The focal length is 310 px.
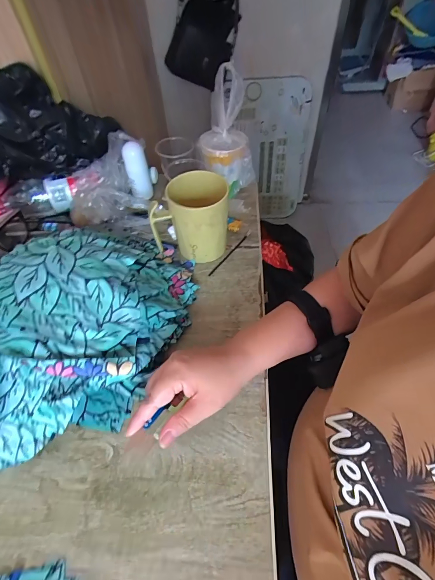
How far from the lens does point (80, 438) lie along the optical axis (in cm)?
33.0

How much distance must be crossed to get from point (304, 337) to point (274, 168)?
123.5cm

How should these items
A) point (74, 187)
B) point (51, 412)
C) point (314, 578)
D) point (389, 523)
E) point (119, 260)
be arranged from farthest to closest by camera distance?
point (74, 187), point (119, 260), point (51, 412), point (314, 578), point (389, 523)

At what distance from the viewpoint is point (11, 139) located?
44.2 centimetres

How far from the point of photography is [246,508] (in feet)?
0.953

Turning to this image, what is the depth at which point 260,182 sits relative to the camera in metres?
1.418

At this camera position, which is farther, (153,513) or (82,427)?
(82,427)

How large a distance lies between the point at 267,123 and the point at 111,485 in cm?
136.4

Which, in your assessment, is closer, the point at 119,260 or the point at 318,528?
the point at 318,528

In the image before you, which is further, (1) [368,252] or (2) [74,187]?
(2) [74,187]

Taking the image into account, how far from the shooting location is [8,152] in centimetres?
45.1

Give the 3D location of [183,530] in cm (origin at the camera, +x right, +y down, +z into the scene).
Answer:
(-3.0, 21.7, 28.0)

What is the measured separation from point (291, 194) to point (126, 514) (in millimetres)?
1446

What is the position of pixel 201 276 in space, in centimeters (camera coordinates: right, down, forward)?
(-2.3, -2.0, 46.0)

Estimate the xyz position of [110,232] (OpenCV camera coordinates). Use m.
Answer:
(-0.177, -0.095, 0.515)

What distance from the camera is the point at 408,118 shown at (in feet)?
7.426

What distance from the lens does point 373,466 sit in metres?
0.207

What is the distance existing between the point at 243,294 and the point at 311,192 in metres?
1.438

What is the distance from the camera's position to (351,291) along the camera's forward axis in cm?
32.0

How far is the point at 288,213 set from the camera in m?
1.611

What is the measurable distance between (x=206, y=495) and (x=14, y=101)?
0.558m

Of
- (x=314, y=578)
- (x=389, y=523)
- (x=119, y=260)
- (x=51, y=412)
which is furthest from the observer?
(x=119, y=260)

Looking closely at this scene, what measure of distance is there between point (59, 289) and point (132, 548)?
0.252m
